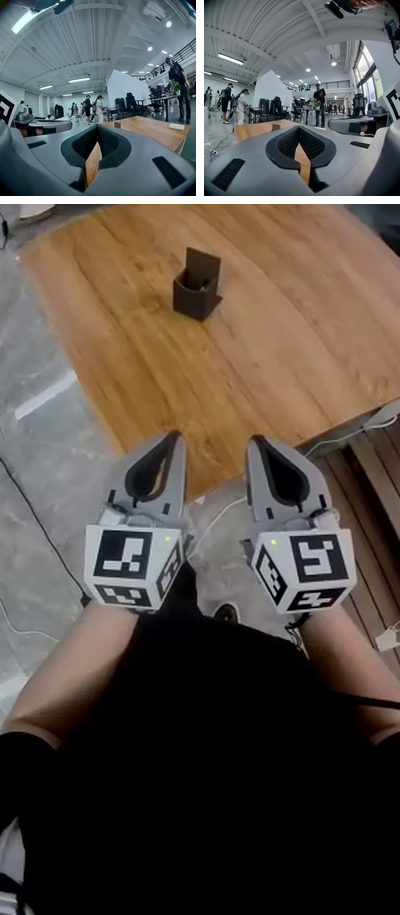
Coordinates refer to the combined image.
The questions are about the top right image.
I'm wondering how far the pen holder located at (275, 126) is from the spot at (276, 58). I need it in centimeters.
236.9cm
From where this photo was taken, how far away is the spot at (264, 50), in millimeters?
1415mm
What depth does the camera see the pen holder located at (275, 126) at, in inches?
18.8in
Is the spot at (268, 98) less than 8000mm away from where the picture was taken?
Yep
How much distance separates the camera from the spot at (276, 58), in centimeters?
184.3cm
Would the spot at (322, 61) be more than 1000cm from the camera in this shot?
Nope
